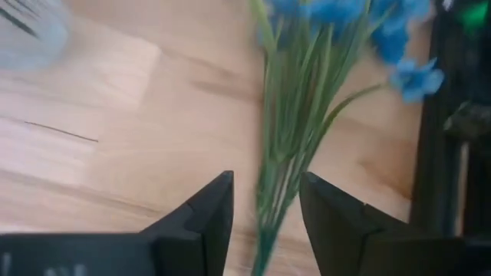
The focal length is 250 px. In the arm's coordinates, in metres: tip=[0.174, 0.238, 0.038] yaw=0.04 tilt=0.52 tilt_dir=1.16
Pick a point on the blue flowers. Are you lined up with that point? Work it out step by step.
Blue flowers: at (307, 115)
Going straight down, the gripper lands at: (242, 173)
Offset right in the picture ≈ 0.042 m
Offset up in the picture ≈ 0.038 m
Picture right, in the arm's axes = (cos(yaw), sin(yaw)) = (cos(0.04), sin(0.04)) = (0.999, 0.040)
Picture up, in the arm's axes = (-sin(yaw), cos(yaw)) = (-0.040, 0.999)
Move = offset right * picture right + offset up * picture up = 0.042 * (0.999, 0.040) + 0.038 * (-0.040, 0.999) = (0.040, 0.040) m
New position = tip + move = (0.174, 0.238) + (0.040, 0.040) = (0.214, 0.278) m
Distance to move = sqrt(0.040^2 + 0.040^2) = 0.057 m
Lined up (within 0.02 m)? 0.057 >= 0.02, so no
